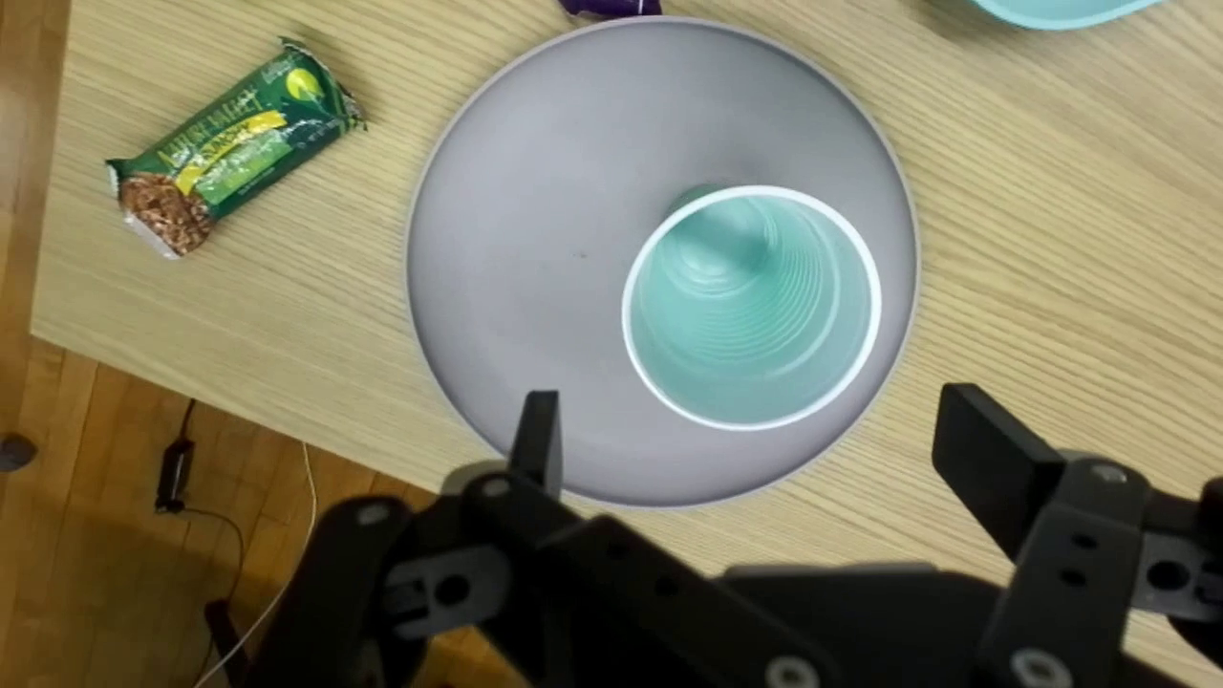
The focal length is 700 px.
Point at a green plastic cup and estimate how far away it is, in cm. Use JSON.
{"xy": [749, 307], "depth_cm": 34.3}
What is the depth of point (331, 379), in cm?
40.9
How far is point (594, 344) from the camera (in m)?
0.388
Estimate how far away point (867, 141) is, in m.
0.334
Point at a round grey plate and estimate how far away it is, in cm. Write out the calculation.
Location: (652, 106)
Edges: (441, 140), (884, 381)
Apparent size = sqrt((884 - 441)**2 + (381 - 140)**2) = 504 px
True size ~ 26.4 cm
Distance = focal length * true size / apparent size = 700 * 26.4 / 504 = 36.7 cm
